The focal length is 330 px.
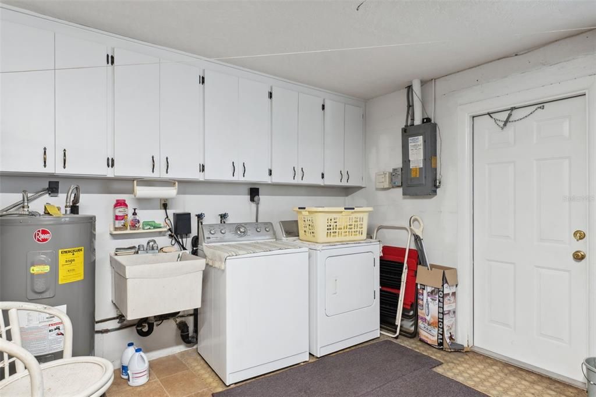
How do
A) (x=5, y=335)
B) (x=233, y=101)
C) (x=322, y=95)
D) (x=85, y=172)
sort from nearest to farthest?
(x=5, y=335)
(x=85, y=172)
(x=233, y=101)
(x=322, y=95)

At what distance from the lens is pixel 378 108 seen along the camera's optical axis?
374 centimetres

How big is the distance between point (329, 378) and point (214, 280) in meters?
1.10

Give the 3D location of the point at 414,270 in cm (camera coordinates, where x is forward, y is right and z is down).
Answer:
(315, 110, 68)

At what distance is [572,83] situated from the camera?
2.31m

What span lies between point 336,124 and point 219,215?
158 centimetres

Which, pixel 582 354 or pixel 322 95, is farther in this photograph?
pixel 322 95

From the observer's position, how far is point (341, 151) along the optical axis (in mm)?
3662

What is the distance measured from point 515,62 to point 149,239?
10.7 ft

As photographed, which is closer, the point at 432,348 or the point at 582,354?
the point at 582,354

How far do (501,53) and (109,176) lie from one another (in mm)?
3101

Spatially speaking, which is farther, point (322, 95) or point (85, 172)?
point (322, 95)

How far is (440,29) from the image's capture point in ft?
7.44

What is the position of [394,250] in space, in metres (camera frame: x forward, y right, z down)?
(3.37, 0.97, 0.53)

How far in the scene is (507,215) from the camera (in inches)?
108

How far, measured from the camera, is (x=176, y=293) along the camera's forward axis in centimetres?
224

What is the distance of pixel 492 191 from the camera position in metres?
2.83

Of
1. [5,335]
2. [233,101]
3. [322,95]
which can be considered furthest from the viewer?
[322,95]

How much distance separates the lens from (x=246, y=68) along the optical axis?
294 centimetres

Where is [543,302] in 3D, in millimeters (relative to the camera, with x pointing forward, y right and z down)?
(2508, 1852, 787)

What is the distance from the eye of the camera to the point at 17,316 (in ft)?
4.91

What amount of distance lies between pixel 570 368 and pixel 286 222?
2.43m

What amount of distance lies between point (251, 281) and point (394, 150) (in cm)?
210
